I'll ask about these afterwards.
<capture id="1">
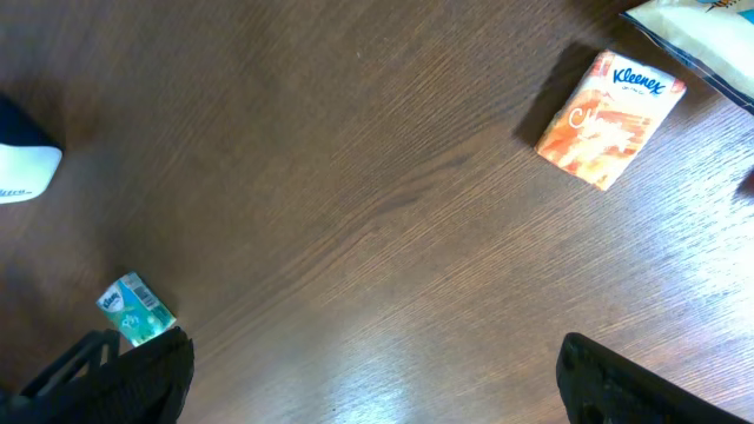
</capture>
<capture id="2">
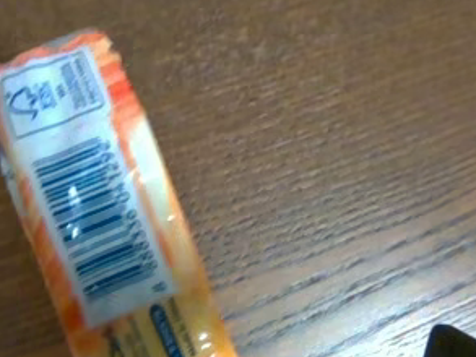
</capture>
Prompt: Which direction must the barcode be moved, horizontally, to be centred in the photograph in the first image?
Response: right

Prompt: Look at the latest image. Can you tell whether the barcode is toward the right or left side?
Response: left

